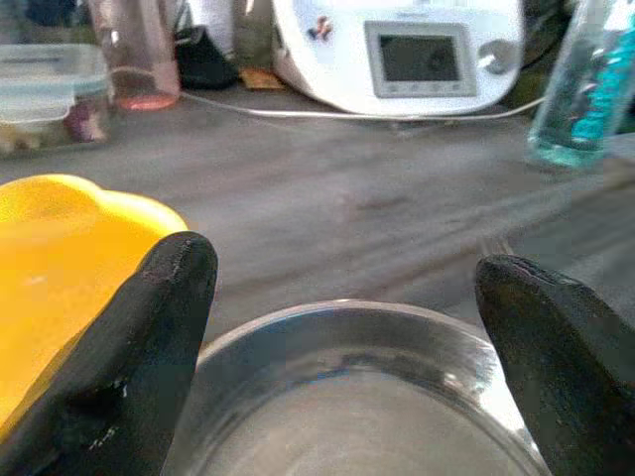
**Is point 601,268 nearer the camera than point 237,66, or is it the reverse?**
Point 601,268 is closer to the camera.

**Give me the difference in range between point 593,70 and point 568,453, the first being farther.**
Something like 26.4 cm.

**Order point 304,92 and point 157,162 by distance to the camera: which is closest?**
The closer one is point 157,162.

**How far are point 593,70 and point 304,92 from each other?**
Best guess: 27.6 cm.

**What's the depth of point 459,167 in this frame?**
36.5 cm.

